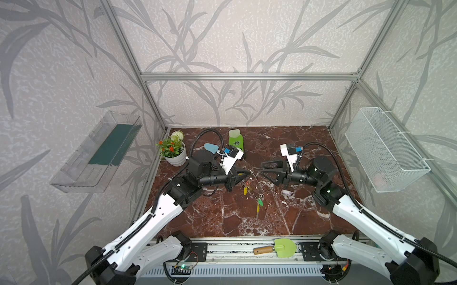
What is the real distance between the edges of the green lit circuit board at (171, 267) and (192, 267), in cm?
8.5
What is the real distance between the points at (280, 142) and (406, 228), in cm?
70.2
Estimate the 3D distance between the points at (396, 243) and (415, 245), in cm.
3.6
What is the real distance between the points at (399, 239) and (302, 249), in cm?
41.5
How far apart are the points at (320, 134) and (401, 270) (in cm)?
88.3
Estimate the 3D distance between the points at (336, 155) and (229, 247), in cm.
81.0
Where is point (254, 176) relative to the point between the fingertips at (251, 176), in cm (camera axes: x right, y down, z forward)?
1.1, 0.2, 0.9
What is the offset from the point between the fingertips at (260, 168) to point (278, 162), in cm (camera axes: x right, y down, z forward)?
6.6, -2.2, 0.5
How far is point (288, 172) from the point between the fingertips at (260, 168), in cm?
9.6
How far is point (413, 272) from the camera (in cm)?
37.8
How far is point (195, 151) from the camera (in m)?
1.10
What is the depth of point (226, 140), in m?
1.16
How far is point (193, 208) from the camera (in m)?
0.87
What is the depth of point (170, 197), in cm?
47.8
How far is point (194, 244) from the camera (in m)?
0.76
